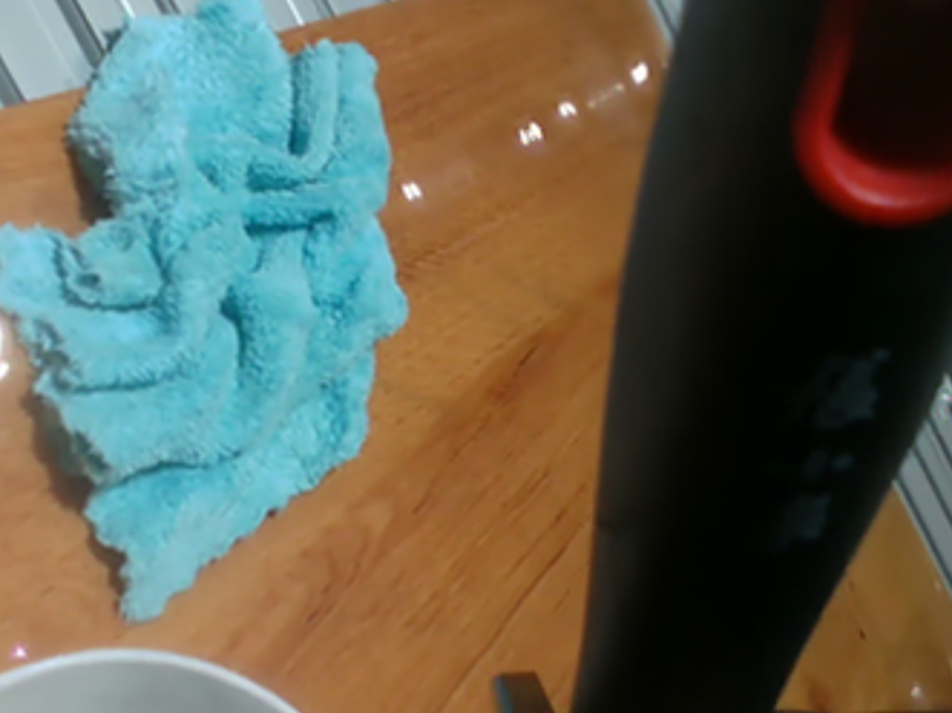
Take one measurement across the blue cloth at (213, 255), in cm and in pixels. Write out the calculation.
Actual size ≈ 16.8 cm
Opposite edges: (121, 42), (311, 483)
Apparent size = √((311 − 121)² + (483 − 42)²) = 480 px
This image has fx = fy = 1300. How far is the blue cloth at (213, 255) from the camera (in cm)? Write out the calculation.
Distance = focal length × actual size / apparent size = 1300 × 16.8 / 480 = 45.5 cm
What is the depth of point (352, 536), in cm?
47.8
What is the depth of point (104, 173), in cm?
42.7
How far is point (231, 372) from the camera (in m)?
0.434
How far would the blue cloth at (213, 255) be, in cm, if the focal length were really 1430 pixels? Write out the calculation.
Distance = focal length × actual size / apparent size = 1430 × 16.8 / 480 = 50.0 cm
